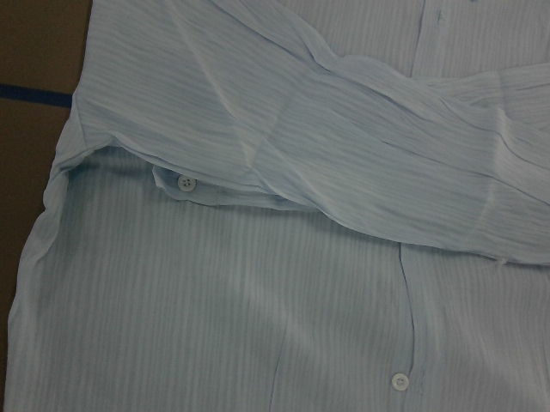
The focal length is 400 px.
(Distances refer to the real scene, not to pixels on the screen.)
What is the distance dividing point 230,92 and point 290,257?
0.130 meters

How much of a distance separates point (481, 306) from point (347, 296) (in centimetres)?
10.8

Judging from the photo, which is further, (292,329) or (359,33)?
(359,33)

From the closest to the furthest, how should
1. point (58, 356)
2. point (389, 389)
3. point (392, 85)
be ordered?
1. point (58, 356)
2. point (389, 389)
3. point (392, 85)

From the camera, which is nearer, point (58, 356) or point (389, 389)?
point (58, 356)

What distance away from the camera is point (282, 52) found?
31.0 cm

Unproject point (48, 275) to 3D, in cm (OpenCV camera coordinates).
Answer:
(-14.7, 4.4, 25.9)

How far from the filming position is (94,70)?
27.8cm

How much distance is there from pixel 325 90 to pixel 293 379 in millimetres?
214

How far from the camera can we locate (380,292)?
11.57 inches

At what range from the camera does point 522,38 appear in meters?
0.353

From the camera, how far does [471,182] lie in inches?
12.41

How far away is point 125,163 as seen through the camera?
278 millimetres

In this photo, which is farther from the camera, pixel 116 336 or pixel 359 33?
pixel 359 33

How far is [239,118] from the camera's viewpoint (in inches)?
11.55

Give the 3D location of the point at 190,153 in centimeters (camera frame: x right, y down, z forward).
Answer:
(-5.9, -3.8, 27.7)

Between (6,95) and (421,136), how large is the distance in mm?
304

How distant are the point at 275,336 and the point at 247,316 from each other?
0.024 metres

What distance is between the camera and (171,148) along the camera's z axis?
0.902 feet

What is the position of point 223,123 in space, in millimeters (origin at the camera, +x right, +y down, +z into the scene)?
(-38, -61, 287)

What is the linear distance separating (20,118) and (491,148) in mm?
354

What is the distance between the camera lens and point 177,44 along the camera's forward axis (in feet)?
0.972

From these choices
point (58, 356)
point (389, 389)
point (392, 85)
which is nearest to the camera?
point (58, 356)
